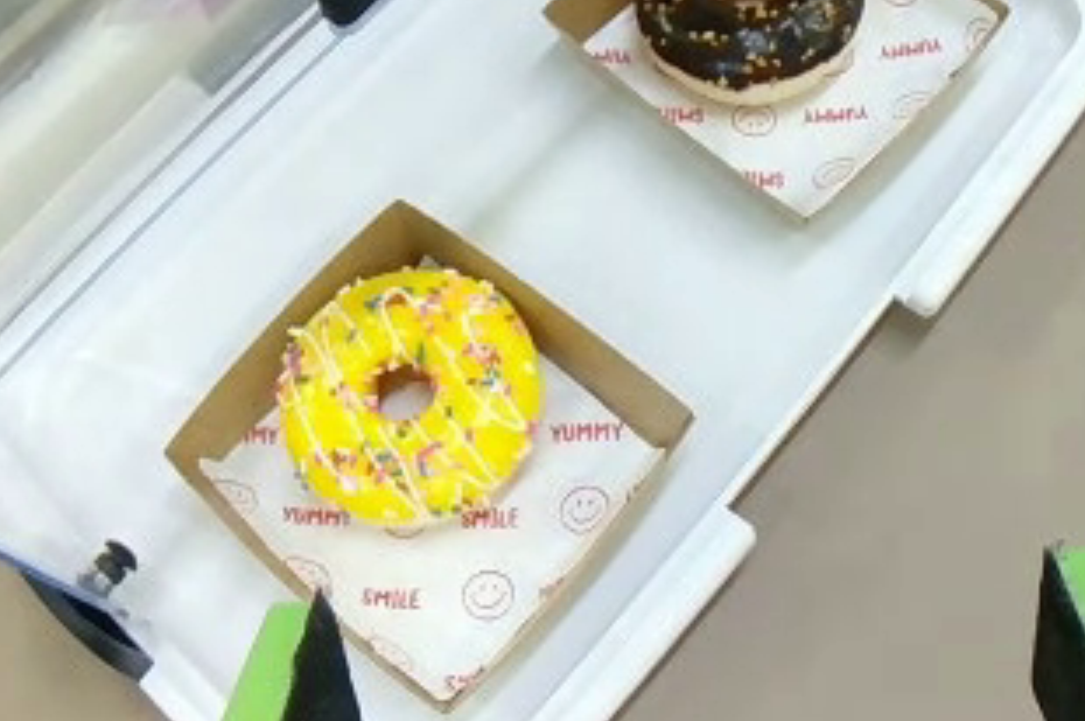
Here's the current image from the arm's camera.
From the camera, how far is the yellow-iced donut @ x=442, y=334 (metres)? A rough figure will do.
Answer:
approximately 0.43 metres
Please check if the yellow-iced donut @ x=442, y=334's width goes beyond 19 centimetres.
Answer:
no
